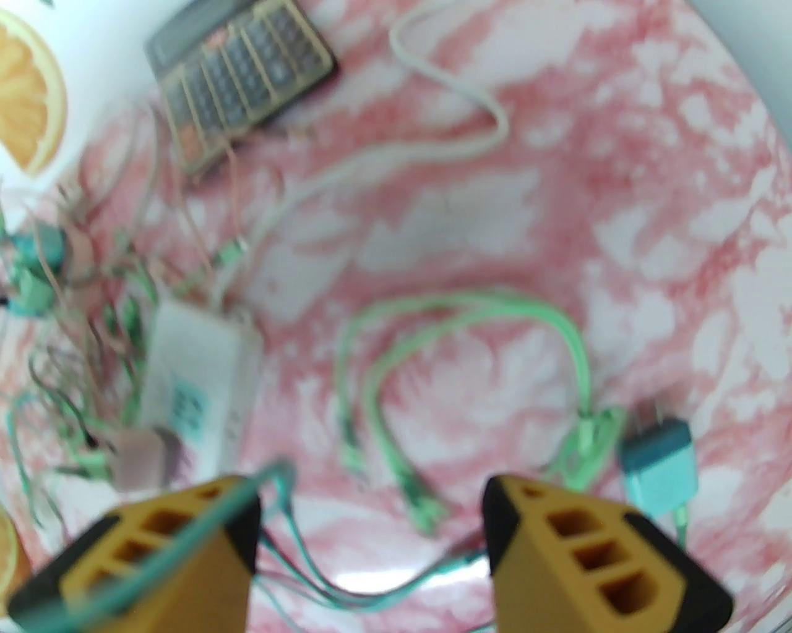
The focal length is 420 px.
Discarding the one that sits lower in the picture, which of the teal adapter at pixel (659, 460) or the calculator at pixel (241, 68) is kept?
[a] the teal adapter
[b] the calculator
b

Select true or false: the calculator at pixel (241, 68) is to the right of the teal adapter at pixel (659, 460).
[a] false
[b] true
a

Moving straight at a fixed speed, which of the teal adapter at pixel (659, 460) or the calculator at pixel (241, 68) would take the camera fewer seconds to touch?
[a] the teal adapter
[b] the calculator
a

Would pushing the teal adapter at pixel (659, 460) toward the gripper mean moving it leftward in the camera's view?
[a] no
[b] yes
b

